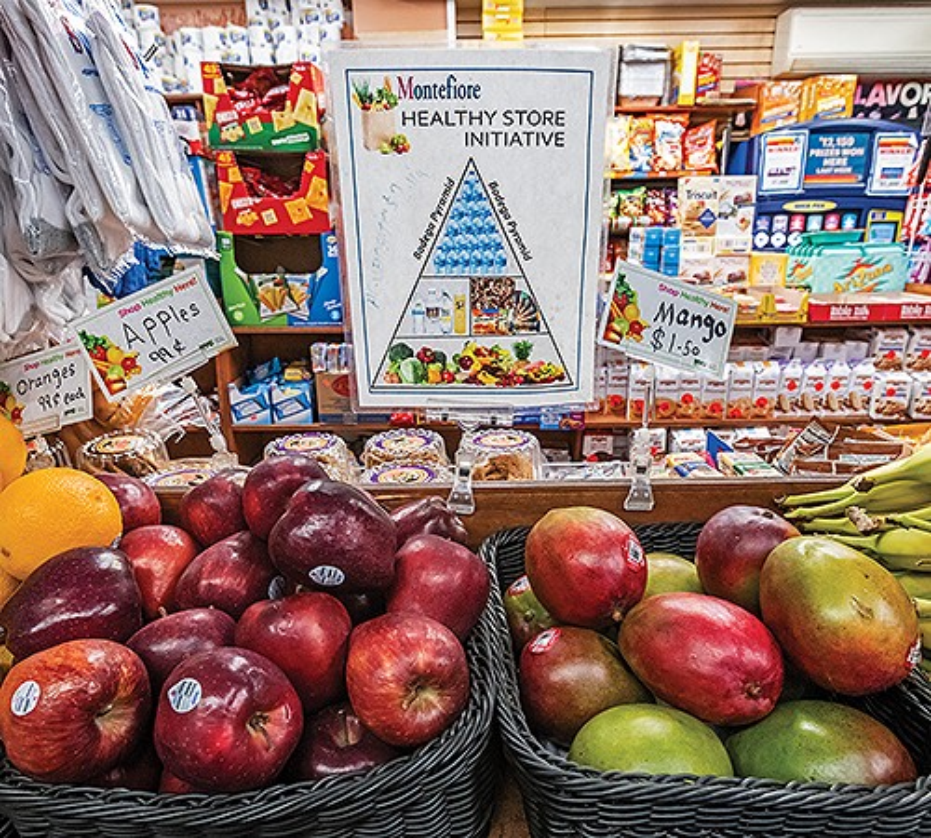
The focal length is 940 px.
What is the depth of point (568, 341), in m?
0.752
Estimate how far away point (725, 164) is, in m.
2.257
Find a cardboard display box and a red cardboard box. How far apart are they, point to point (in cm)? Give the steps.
Cardboard display box: at (280, 280), depth: about 161.7 cm
Red cardboard box: at (263, 107), depth: about 149.8 cm
Gap in the image plane: about 25.9 cm
Depth gap = 161.7 - 149.8 = 11.9 cm
Distance = sqrt(gap in the image plane^2 + depth gap^2) = sqrt(25.9^2 + 11.9^2) = 28.5 cm
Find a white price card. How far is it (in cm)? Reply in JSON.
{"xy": [470, 222], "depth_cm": 72.0}
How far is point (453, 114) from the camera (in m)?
0.693
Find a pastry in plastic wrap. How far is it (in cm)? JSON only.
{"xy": [123, 453], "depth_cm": 96.2}
